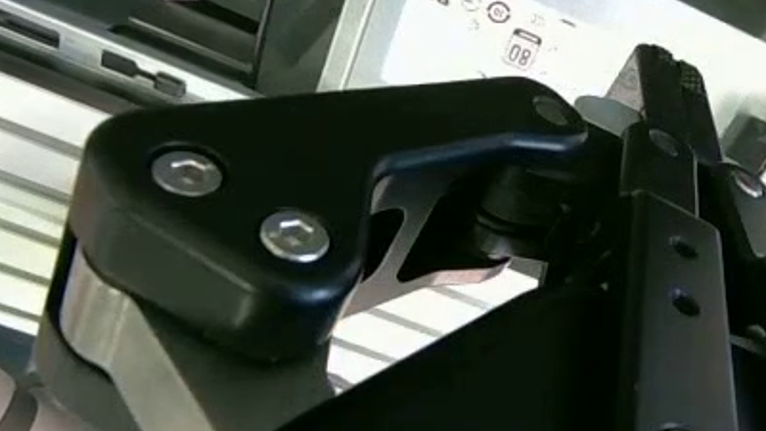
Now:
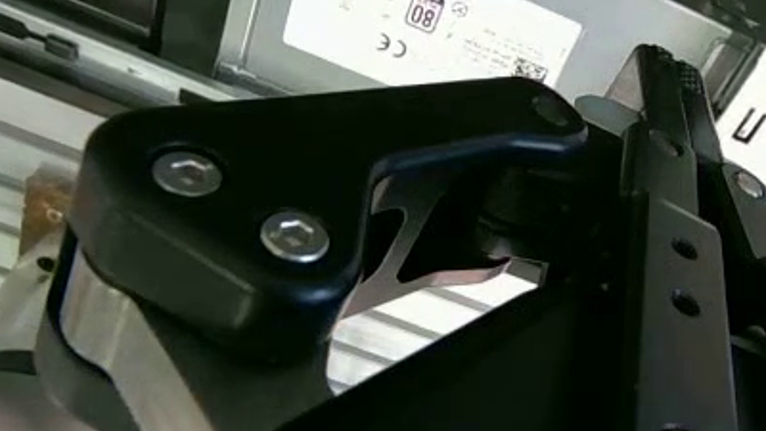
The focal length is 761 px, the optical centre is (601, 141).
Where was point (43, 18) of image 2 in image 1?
[152, 56]
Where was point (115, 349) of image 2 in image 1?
on the gripper
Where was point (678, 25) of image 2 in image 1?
out of view
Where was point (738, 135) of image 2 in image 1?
out of view
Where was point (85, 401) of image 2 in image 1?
on the gripper
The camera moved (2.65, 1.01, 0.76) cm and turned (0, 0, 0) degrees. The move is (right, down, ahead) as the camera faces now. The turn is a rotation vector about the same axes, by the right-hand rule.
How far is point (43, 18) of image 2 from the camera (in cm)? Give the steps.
Match in image 1: (152, 56)
Lens distortion: too large to triangulate
Depth ≈ 20.9 cm
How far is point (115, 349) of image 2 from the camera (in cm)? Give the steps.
Match in image 1: it moves with the camera, so can't triangulate
Depth ≈ 7.6 cm
